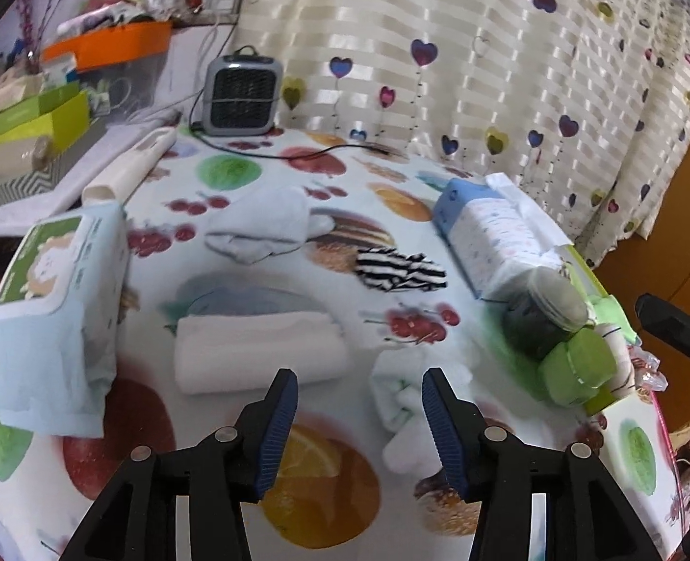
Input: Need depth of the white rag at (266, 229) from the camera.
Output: I'd estimate 221 mm.
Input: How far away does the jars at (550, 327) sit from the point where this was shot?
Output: I'd say 205 mm.
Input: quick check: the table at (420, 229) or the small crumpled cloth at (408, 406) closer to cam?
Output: The small crumpled cloth is closer to the camera.
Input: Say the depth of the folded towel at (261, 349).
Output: That's 163 mm.
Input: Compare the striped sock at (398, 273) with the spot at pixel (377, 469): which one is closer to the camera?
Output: Looks like the spot at pixel (377, 469).
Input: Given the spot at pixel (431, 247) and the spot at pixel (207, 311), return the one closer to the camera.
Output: The spot at pixel (207, 311) is closest.
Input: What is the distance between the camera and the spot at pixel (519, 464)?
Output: It's roughly 56 mm from the lens.
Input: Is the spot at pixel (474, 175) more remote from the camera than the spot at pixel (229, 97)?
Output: yep
